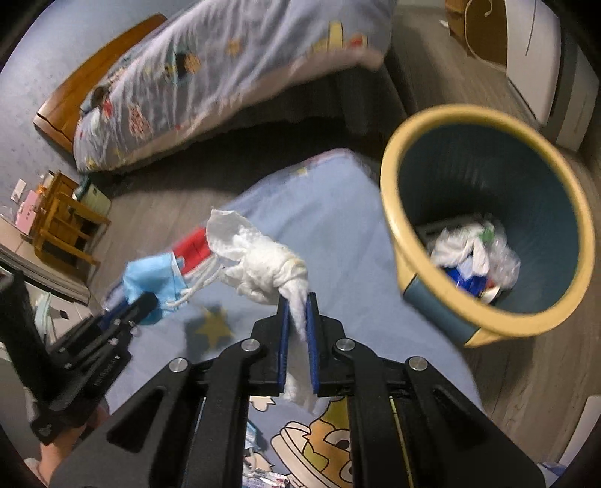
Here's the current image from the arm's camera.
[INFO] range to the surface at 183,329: 24cm
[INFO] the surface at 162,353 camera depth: 24cm
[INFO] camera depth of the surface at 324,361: 7cm
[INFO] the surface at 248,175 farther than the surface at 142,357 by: 42cm
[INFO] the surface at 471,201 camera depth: 30cm
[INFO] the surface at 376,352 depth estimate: 16cm
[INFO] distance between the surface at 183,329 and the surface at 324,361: 23cm
